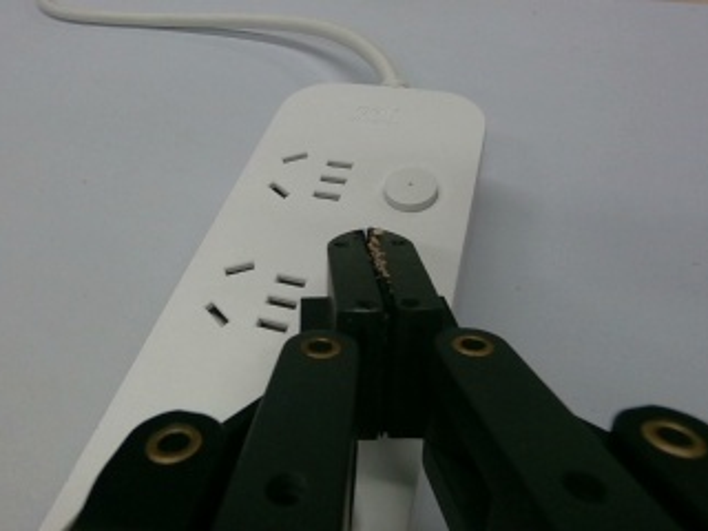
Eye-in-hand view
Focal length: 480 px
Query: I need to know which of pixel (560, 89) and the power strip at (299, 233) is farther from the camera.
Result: Pixel (560, 89).
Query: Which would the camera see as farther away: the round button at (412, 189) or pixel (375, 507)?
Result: The round button at (412, 189).
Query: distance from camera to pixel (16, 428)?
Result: 0.131 m.
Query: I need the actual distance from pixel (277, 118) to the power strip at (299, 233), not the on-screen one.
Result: 0.051 m.
